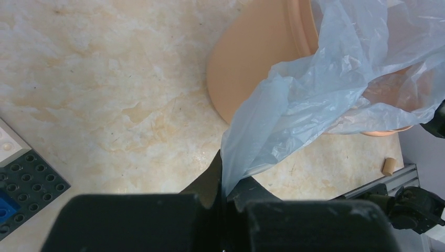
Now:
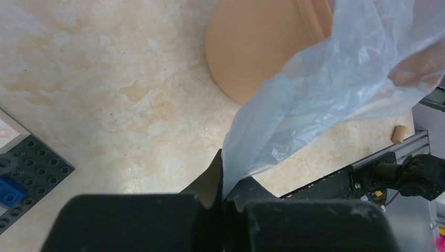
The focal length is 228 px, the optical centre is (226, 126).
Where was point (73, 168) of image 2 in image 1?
[69, 186]
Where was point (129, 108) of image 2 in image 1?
[130, 129]
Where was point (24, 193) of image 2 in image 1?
[17, 209]
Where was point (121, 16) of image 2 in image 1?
[130, 43]
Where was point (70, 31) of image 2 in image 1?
[82, 54]
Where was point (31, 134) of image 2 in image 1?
[32, 149]
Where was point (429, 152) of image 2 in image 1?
[419, 185]
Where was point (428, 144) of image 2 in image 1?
[418, 177]
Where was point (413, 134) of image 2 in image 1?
[402, 167]
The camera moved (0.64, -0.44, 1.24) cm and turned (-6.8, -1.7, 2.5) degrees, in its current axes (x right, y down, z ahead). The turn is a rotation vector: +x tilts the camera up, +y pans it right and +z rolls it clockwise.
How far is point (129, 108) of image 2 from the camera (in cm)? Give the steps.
Same point in image 1: (130, 129)
Lens distortion: small
With the camera's turn undone = (130, 129) rotated by (6.8, 1.7, -2.5) degrees = (137, 106)
Shift in x = 137 - 129 = 8 px, too small to triangulate
Depth ~ 32.7 cm
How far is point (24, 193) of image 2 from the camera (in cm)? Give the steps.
Same point in image 1: (17, 209)
Lens distortion: small
With the camera's turn undone = (17, 209) rotated by (6.8, 1.7, -2.5) degrees = (39, 186)
Shift in x = 39 - 24 = 15 px
Pixels from centre = 39 - 226 = -187 px
Depth = (focal length * move right - pixels from centre * move ahead) / shift = (228 * 0.64 - (-187) * 1.24) / 15 = (145.92 - (-231.88)) / 15 = 377.8 / 15 = 25.2 cm
